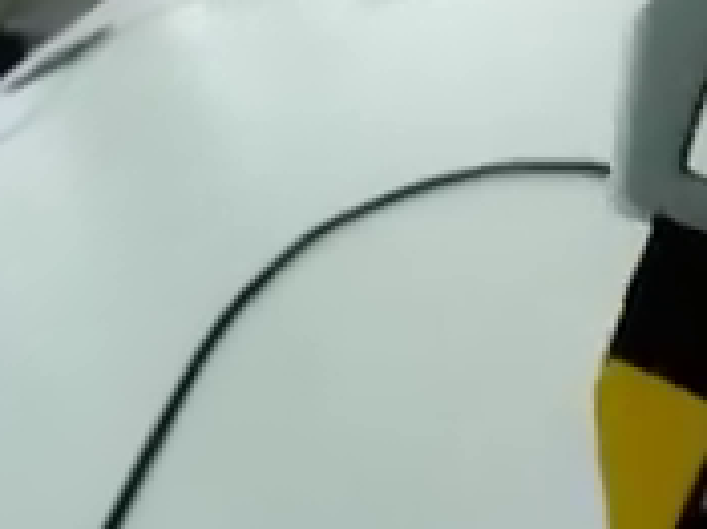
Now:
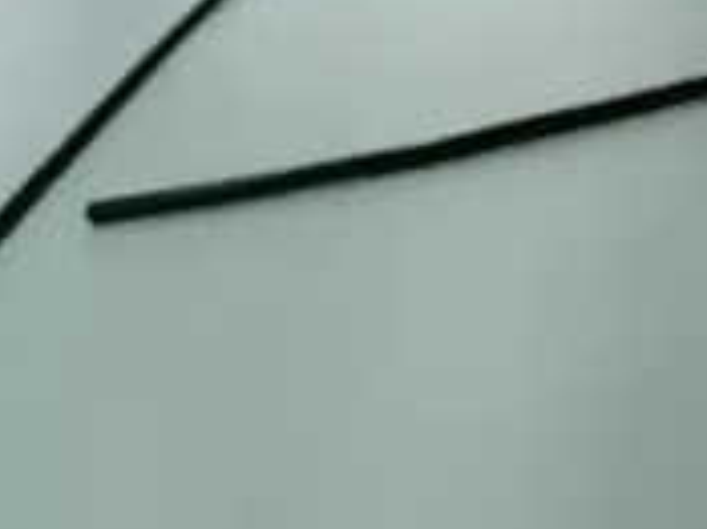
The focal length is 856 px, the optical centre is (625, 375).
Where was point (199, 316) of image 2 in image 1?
out of view
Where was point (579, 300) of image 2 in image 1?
out of view
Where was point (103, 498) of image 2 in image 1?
out of view
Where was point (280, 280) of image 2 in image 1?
out of view
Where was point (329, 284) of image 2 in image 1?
out of view
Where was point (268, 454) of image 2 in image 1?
out of view
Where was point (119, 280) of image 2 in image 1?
out of view
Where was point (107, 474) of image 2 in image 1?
out of view
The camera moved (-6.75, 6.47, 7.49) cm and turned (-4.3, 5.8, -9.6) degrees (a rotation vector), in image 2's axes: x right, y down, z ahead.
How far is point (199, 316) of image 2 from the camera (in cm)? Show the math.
Same point in image 1: out of view, so can't triangulate
Depth by eye ≈ 18.8 cm
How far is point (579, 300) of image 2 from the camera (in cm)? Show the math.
Same point in image 1: out of view, so can't triangulate
Depth by eye ≈ 19.4 cm
